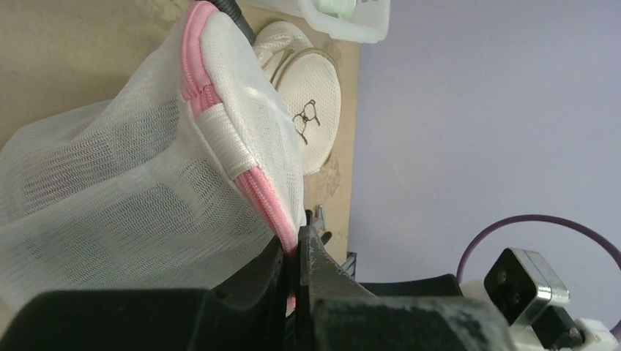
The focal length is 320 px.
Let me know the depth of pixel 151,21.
Approximately 22.7 centimetres

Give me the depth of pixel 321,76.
Approximately 39.0 centimetres

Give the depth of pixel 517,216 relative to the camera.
Approximately 58.0 centimetres

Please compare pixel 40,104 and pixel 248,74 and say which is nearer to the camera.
Pixel 248,74

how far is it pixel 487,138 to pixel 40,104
Approximately 63.3 centimetres

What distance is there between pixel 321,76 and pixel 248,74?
Approximately 26.6 centimetres

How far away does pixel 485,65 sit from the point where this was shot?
Approximately 57.7 centimetres

